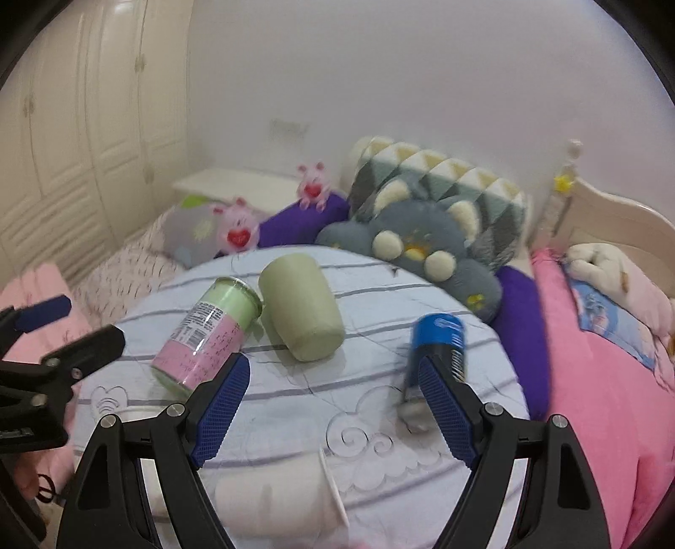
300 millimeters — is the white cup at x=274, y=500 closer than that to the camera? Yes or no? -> Yes
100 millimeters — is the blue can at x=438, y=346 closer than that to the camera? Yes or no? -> No
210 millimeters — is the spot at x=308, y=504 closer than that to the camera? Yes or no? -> Yes
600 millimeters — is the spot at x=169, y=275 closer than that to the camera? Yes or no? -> No
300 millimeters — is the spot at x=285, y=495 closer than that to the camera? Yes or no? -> Yes
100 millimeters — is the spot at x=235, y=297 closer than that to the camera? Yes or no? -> No
